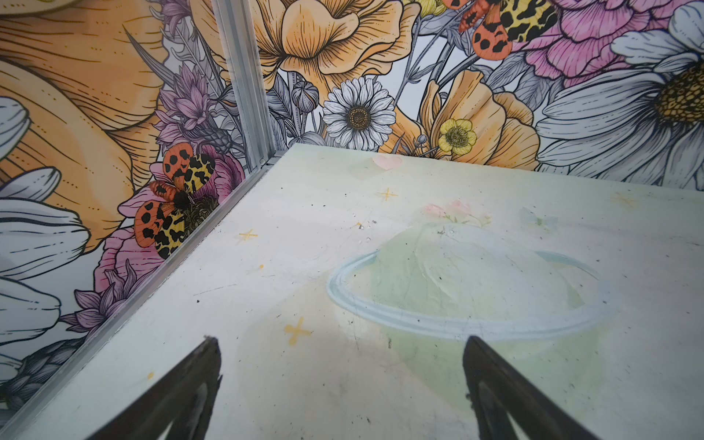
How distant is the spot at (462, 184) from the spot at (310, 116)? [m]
~0.286 m.
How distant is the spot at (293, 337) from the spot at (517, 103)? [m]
~0.419 m.
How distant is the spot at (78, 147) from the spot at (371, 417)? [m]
~0.328 m.
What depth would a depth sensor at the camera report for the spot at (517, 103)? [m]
~0.365 m.
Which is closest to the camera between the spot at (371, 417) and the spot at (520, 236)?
The spot at (371, 417).
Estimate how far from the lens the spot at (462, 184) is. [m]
~0.380 m.
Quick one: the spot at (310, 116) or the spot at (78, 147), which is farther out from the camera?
The spot at (310, 116).
